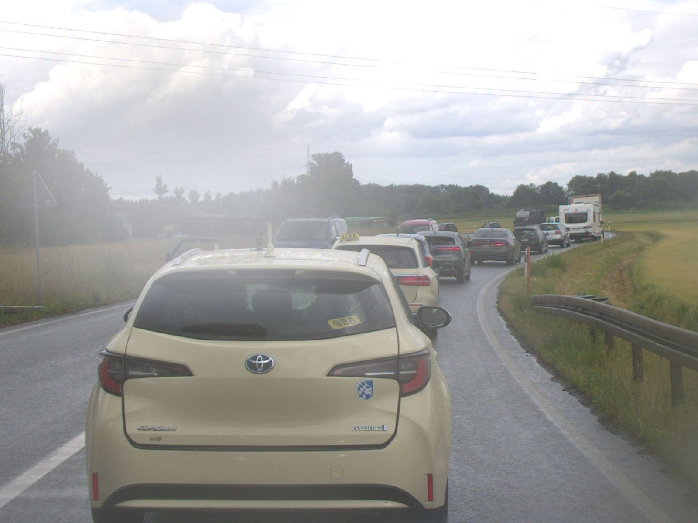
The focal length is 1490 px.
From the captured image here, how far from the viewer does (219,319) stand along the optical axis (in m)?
7.25

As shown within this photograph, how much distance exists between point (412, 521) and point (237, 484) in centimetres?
79

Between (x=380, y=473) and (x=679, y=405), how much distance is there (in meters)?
6.88

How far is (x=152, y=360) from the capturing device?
6.53 m

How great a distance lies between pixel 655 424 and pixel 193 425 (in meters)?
5.86

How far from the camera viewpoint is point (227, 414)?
6.38 metres

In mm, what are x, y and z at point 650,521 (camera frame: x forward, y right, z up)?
(8127, 1637, -1403)

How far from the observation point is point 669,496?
8.93m

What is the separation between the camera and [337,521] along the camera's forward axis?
6.39m

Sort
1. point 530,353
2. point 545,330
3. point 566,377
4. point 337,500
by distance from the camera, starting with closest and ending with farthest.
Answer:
1. point 337,500
2. point 566,377
3. point 530,353
4. point 545,330

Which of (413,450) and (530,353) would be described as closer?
(413,450)

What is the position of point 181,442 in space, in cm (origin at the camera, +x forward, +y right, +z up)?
(643, -72, -77)

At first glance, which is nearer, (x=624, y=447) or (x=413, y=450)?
(x=413, y=450)

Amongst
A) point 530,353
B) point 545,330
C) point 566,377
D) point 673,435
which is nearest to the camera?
point 673,435

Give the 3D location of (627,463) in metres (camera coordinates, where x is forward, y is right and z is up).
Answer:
(10.29, 1.92, -1.38)

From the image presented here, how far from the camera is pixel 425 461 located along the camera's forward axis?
6.44 m

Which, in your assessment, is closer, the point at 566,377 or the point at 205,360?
the point at 205,360

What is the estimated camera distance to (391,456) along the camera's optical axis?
641cm

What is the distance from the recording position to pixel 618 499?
8.73m

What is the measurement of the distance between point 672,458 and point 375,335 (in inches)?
161

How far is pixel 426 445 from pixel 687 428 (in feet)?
16.5

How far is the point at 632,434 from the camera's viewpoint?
11.4 m

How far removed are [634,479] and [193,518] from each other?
3.96m
